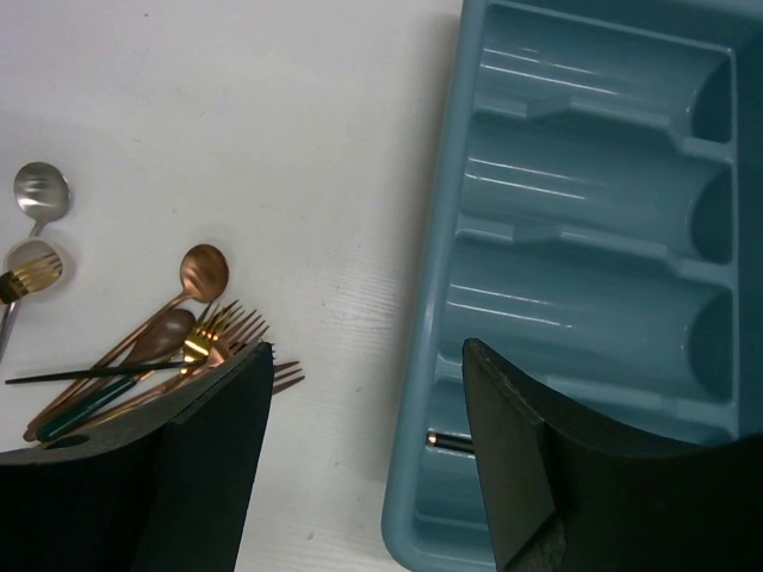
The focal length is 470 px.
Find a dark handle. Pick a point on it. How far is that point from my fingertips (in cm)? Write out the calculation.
Where the fingertips would meet: pixel (367, 350), depth ≈ 14.9 cm
Dark handle: pixel (60, 426), depth ≈ 37.9 cm
Ahead = object depth - fingertip depth = 37.9 - 14.9 = 23.0 cm
Right of the fingertips ≈ -25.8 cm
Down from the fingertips ≈ 9.2 cm
Straight-line distance = √(ahead² + right² + down²) = √(23.0² + (-25.8)² + 9.2²) = 35.8 cm
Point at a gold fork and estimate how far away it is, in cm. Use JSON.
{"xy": [36, 274], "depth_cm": 39.3}
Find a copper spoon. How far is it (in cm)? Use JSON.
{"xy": [205, 273], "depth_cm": 40.1}
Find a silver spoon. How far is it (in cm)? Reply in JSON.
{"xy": [41, 187], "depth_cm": 40.8}
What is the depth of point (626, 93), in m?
0.476
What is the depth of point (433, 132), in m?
0.467
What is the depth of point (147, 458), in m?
0.071
